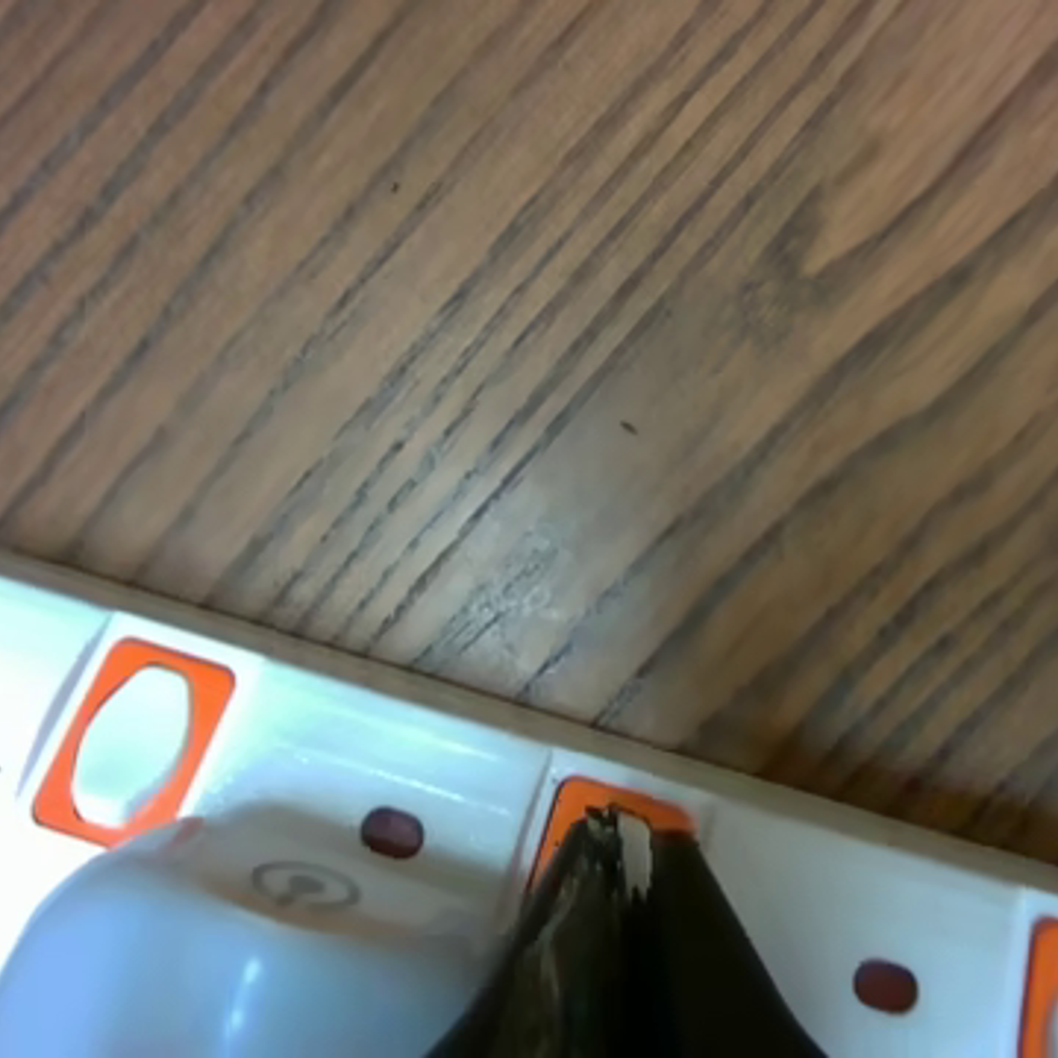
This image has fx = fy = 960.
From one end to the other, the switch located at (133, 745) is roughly 0.7 inches.
